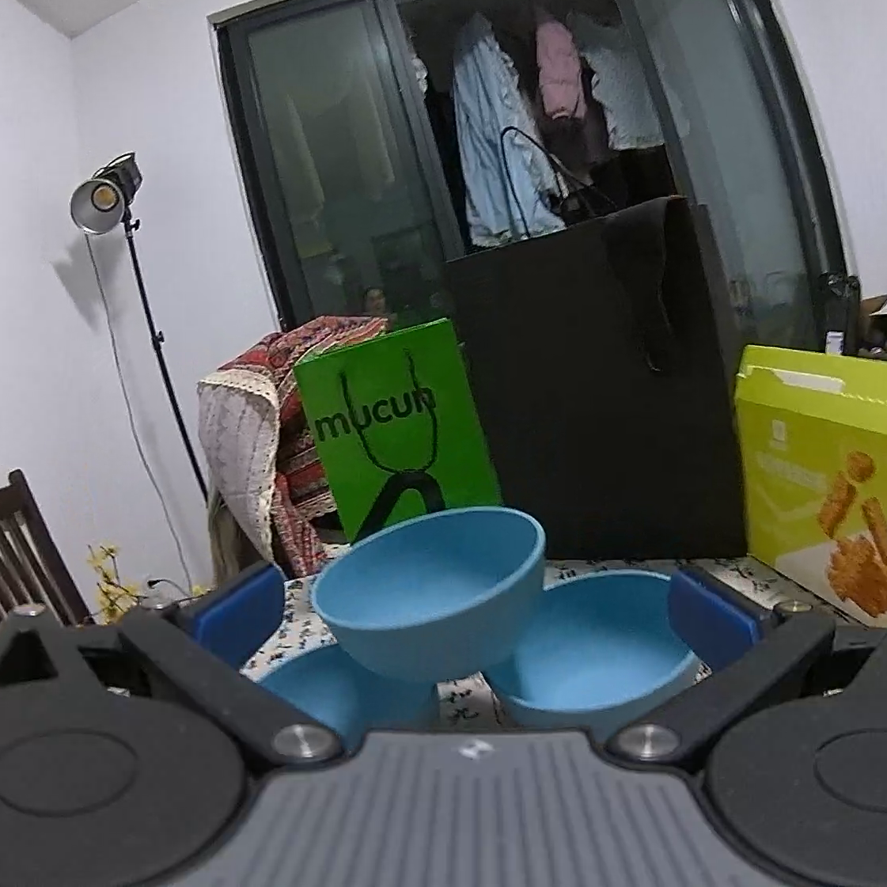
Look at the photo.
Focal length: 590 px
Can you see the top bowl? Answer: yes
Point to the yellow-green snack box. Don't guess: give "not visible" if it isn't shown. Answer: (833, 484)
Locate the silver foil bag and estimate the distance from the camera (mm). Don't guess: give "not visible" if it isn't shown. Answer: not visible
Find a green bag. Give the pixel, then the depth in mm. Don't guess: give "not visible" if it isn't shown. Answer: (398, 437), 611 millimeters
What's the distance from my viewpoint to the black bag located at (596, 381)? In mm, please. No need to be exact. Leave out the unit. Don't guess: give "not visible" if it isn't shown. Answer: 542
